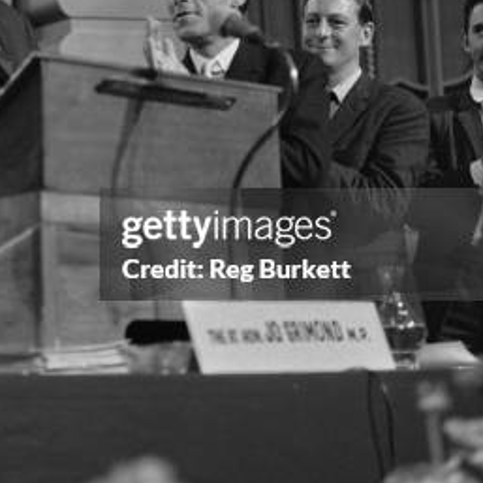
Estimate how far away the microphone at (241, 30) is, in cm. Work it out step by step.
Edges: (220, 29), (268, 40)
True span across the line of sight ≈ 7.6 cm
Span in pixels = √((268 − 220)² + (40 − 29)²) = 49 px
Focal length ≈ 1800 px
Depth = focal length × true span / span in pixels = 1800 × 7.6 / 49 = 279.2 cm
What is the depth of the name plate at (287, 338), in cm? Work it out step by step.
Edges: (190, 339), (386, 336)
True span across the line of sight ≈ 25.3 cm
Span in pixels = √((386 − 190)² + (339 − 336)²) = 196 px
Depth = focal length × true span / span in pixels = 1800 × 25.3 / 196 = 232.3 cm
